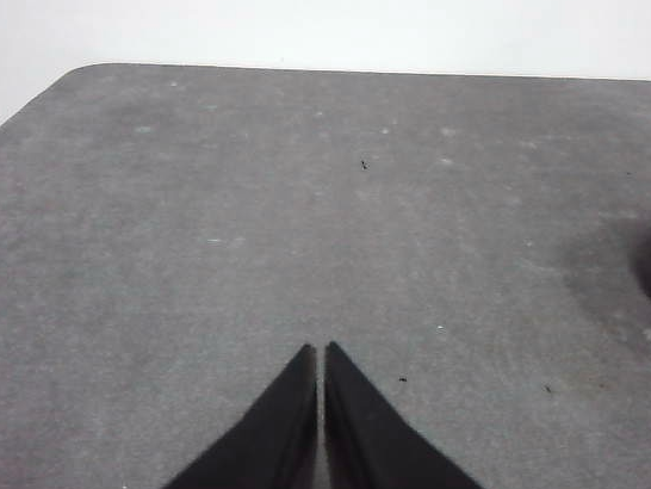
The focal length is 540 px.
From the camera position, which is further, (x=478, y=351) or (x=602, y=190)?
(x=602, y=190)

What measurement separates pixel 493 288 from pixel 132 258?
0.23 meters

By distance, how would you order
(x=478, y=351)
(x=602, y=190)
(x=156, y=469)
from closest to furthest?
(x=156, y=469), (x=478, y=351), (x=602, y=190)

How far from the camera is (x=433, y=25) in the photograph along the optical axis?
0.66m

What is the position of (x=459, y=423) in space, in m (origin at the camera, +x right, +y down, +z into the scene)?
(0.062, 0.083, 0.255)

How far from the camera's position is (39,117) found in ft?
1.72

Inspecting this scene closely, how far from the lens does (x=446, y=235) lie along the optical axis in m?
0.39

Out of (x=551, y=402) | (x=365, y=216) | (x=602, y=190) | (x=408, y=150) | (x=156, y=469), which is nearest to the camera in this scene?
(x=156, y=469)

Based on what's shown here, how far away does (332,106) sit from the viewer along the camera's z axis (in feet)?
1.92

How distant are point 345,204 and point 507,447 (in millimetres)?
218

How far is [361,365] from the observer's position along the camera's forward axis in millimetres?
280

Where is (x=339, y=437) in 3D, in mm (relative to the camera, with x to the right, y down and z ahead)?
(2, 34, 98)

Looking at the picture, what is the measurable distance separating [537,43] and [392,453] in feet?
2.32

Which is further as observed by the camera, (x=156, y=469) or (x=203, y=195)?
(x=203, y=195)

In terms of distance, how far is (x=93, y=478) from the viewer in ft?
0.73

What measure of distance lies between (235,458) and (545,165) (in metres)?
0.47

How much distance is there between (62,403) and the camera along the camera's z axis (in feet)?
0.83

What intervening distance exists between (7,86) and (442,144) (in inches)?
21.63

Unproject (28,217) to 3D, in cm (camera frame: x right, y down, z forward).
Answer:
(-20.7, -1.9, 37.8)

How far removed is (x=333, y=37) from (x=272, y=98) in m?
0.13

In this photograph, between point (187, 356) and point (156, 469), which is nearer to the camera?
point (156, 469)

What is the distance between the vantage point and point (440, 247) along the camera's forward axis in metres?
0.37

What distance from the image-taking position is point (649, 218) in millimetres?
417
